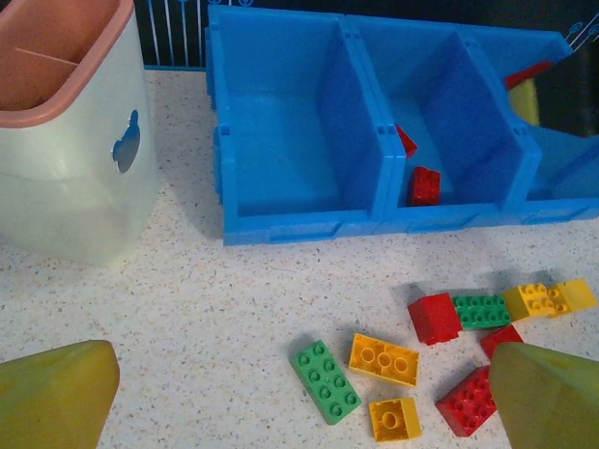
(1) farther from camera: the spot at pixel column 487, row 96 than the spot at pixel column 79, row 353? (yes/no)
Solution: yes
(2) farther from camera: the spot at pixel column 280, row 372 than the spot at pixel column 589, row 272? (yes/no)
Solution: no
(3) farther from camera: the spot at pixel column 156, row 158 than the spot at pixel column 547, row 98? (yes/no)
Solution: yes
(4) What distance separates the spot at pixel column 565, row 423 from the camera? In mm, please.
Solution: about 69 mm
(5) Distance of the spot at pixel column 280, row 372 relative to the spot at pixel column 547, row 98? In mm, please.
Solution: about 303 mm
